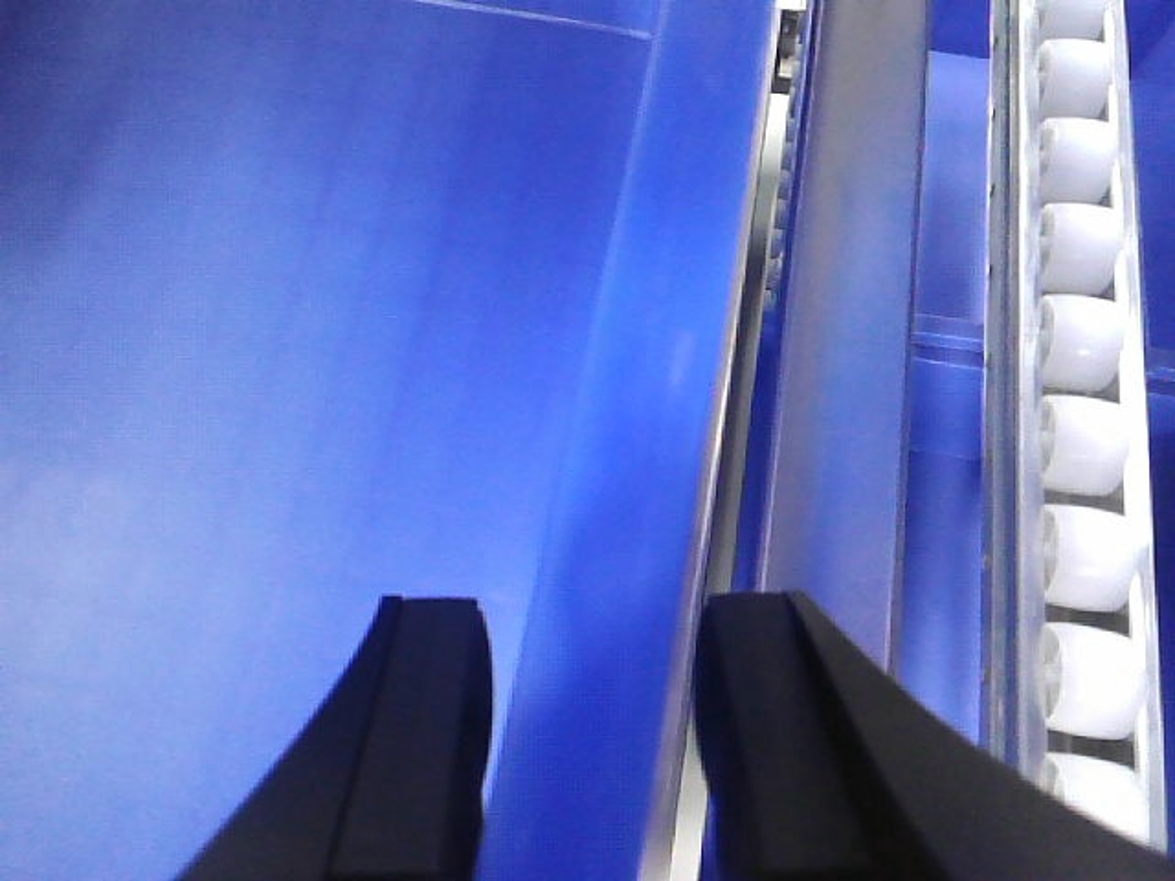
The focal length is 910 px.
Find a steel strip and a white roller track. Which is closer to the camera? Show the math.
Steel strip: at (854, 312), depth ≈ 25.2 cm
White roller track: at (1084, 443), depth ≈ 28.4 cm
Comparison: 25.2 < 28.4
Closer to the camera: steel strip
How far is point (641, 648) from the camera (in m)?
0.184
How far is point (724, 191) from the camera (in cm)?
23.2
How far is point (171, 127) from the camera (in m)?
0.304
